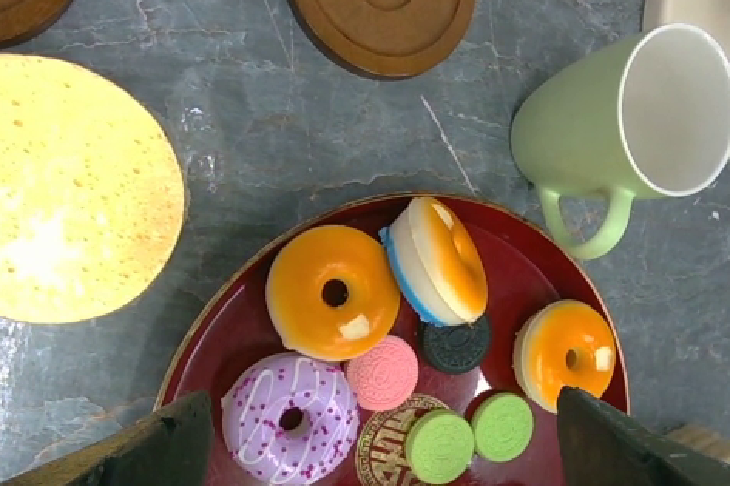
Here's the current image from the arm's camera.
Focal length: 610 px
- If objects are stored in an array ordered by image column, with index 0 at the left, which gets the last index: the orange donut at [331, 292] or the pale-green mug at [656, 79]?
- The pale-green mug.
- In image terms, which way, left or right, should the gripper shift to go from the yellow disc at [36, 192] over to the purple donut at [290, 408]?
- Right.
- A stop to keep the yellow disc at [36, 192] from being shoved away by the gripper should go on which side of the yellow disc at [36, 192], right or left, in the camera's view?
- Left.
- From the wrist camera's view, which side of the pale-green mug at [656, 79] faces away from the gripper: right or left?
- Right.
